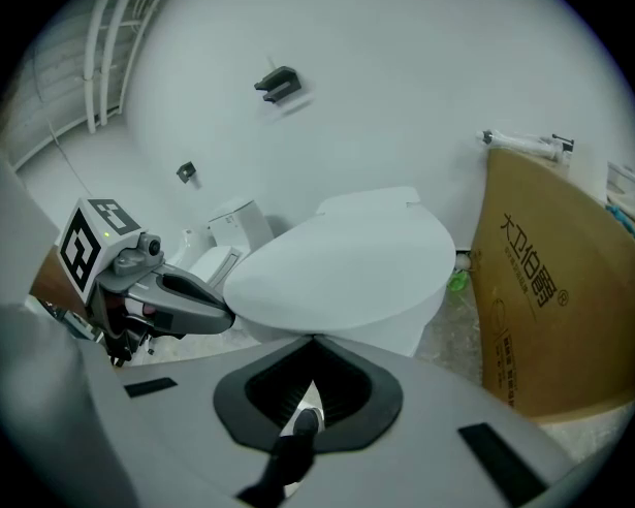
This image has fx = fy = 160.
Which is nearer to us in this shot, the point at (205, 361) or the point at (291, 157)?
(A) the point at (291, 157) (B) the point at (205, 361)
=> B
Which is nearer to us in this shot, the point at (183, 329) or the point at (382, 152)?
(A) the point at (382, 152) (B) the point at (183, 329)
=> B
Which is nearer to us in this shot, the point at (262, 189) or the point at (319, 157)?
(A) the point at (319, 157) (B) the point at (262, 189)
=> A
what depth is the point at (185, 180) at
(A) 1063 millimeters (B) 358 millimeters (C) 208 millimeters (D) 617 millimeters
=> A
